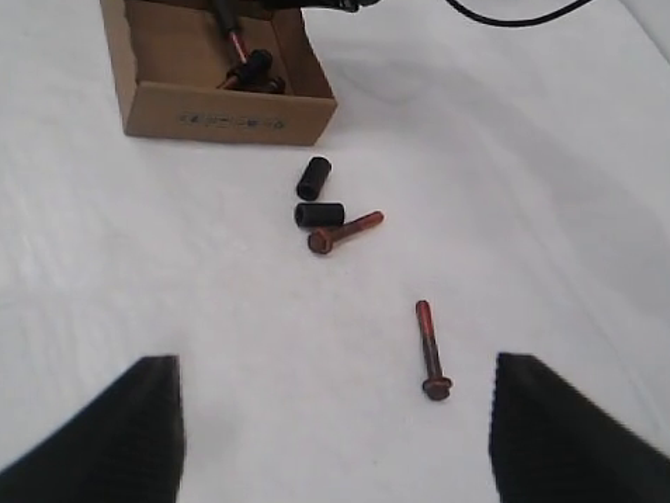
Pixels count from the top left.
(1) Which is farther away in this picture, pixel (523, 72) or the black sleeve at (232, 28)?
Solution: pixel (523, 72)
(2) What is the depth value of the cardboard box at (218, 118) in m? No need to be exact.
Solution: 0.49
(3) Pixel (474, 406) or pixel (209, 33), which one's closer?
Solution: pixel (474, 406)
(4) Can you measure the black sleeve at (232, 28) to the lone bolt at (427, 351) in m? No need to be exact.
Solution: 0.30
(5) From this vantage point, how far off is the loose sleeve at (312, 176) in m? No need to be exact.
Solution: 0.52
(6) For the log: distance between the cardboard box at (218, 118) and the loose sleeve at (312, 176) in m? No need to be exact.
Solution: 0.08
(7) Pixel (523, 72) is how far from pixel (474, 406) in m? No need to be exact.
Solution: 0.41
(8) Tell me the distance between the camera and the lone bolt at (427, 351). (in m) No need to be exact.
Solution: 0.49
